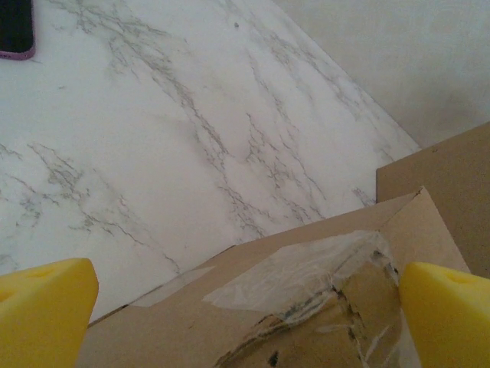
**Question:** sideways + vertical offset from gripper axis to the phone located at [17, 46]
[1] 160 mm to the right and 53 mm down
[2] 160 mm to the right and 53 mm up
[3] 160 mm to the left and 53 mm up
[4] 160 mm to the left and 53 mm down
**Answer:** 3

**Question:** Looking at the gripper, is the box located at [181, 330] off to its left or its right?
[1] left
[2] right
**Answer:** 1

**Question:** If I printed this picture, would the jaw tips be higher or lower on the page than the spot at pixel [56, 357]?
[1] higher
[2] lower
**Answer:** 1

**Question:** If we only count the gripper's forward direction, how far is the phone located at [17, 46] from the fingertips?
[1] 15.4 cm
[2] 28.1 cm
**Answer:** 1

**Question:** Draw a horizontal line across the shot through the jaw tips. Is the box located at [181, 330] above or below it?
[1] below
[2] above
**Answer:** 1

